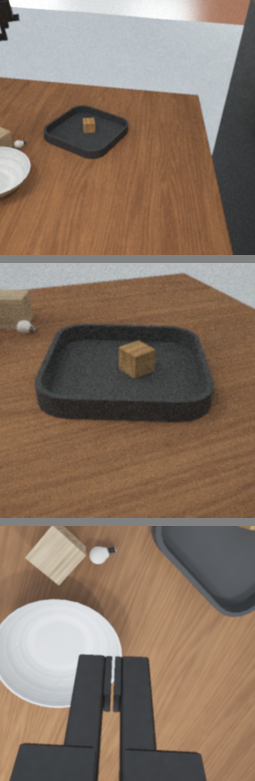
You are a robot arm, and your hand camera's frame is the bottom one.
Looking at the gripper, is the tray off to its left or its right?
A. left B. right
B
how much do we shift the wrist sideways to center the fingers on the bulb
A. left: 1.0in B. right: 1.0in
A
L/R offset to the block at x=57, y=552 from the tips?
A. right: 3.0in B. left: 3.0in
B
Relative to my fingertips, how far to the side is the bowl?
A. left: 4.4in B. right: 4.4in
A
